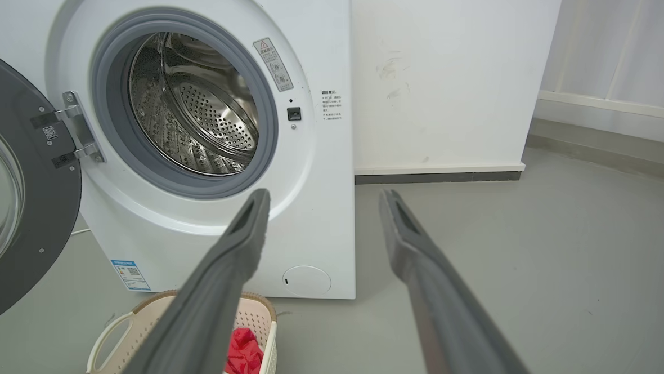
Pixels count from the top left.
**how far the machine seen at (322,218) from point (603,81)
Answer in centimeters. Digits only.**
163.9

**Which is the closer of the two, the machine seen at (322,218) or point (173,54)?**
machine seen at (322,218)

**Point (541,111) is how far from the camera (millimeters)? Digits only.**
1431

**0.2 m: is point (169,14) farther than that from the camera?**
yes

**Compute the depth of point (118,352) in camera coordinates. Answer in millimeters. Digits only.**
482

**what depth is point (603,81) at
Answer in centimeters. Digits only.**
132.4

